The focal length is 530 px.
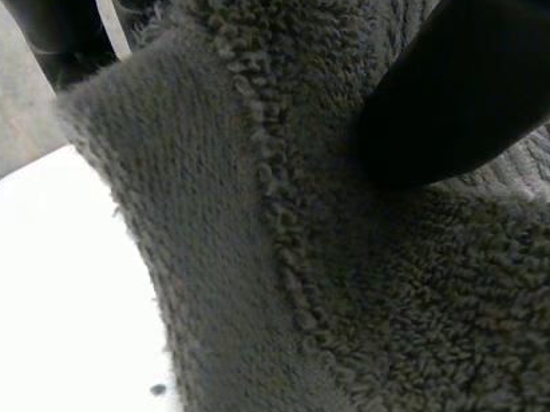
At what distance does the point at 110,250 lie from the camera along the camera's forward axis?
38.3 centimetres

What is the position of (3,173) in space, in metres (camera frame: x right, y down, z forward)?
(-0.310, -0.038, 0.617)

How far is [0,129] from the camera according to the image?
0.596 metres

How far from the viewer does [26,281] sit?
0.390 m

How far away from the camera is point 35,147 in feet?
2.006

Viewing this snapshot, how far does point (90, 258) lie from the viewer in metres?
0.382

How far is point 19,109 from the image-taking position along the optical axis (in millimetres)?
591

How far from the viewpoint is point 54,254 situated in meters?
0.407

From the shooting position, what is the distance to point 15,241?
0.453m

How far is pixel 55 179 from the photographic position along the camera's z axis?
1.749ft
